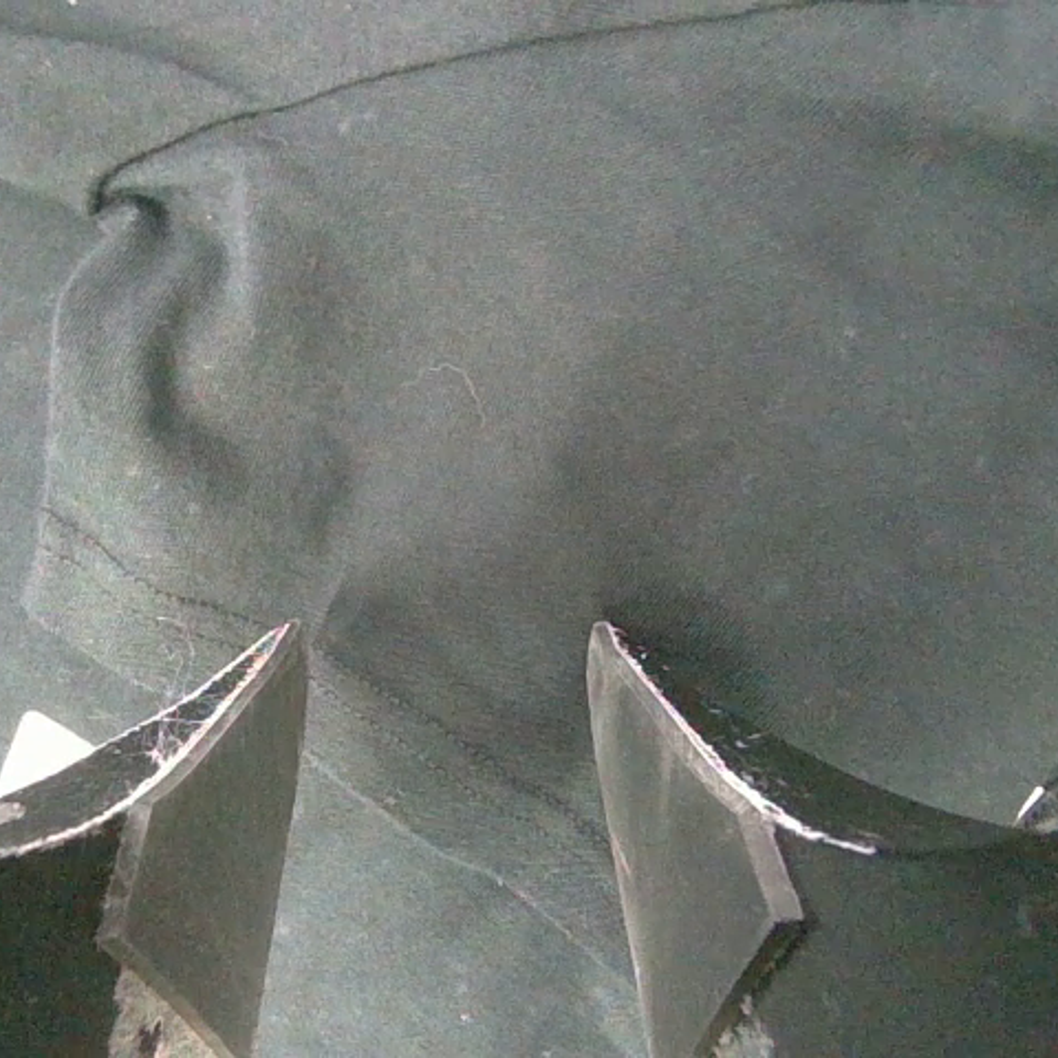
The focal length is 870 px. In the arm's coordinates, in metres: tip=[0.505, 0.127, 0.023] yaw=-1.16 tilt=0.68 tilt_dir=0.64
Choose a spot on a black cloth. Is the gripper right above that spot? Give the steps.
Black cloth: at (682, 331)
Going straight down, the gripper lands at: (454, 634)
Offset right in the image ≈ 0.038 m
Offset up in the image ≈ 0.054 m
Image right, in the arm's axes = (cos(yaw), sin(yaw)) = (cos(-1.16), sin(-1.16)) = (0.399, -0.917)
Image up, in the arm's axes = (-sin(yaw), cos(yaw)) = (0.917, 0.399)
Move = offset right · image right + offset up · image up = 0.038 · (0.399, -0.917) + 0.054 · (0.917, 0.399) = (0.065, -0.013) m
Target = tip + move = (0.505, 0.127) + (0.065, -0.013) = (0.570, 0.114) m
Distance to move = √(0.065² + (-0.013)²) = 0.066 m
Lined up (within 0.02 m)? 0.066 ≥ 0.02, so no
